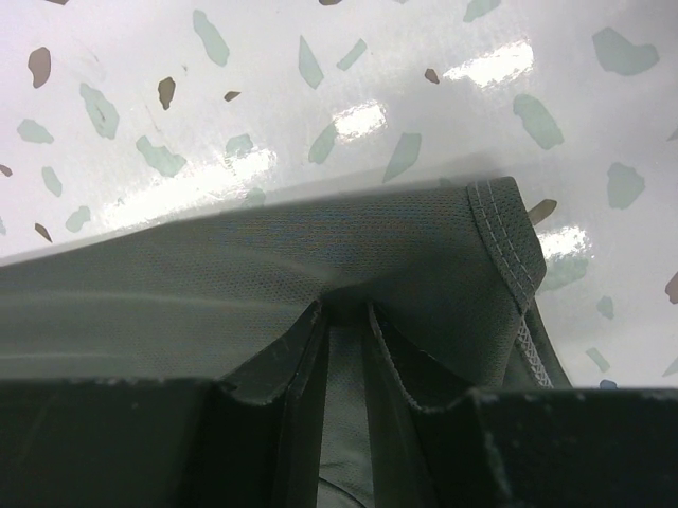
The point at (59,134) appears at a camera distance of 151 mm.
Along the camera's viewing axis, the point at (515,29) is 118 mm out.
From the lens, the point at (654,285) is about 133 mm away.
The range from the camera to the point at (316,311) is 131 mm.
